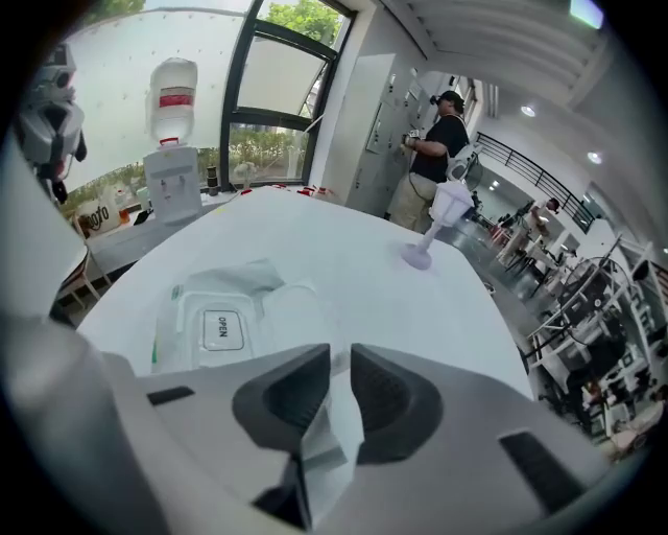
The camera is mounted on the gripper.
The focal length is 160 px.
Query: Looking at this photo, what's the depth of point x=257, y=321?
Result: 125 mm
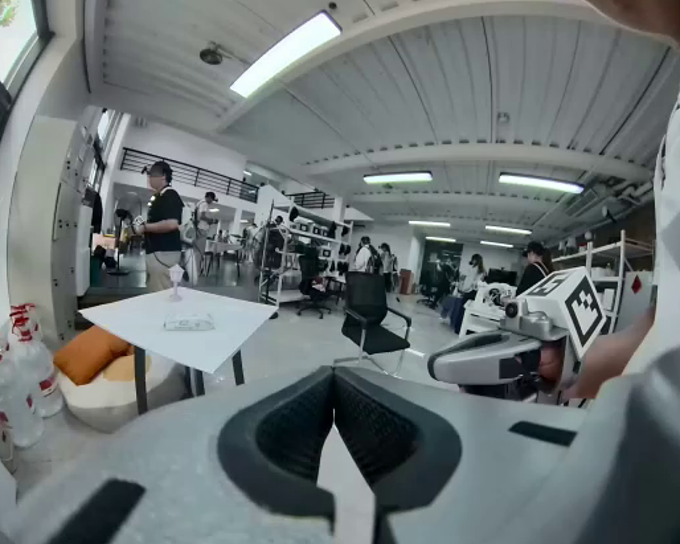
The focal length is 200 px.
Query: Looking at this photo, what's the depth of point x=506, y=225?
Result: 4465 mm
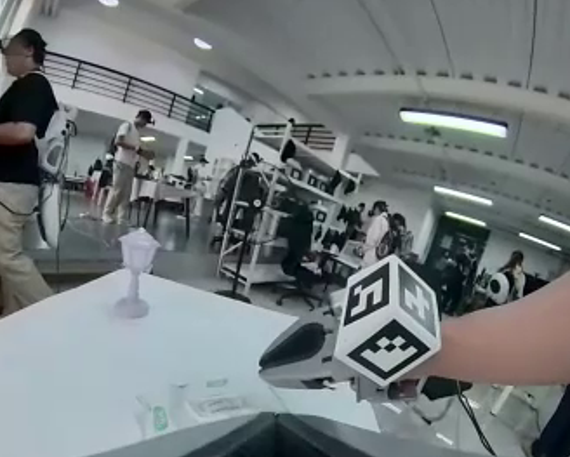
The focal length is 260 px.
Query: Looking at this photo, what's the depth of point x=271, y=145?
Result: 3360 mm
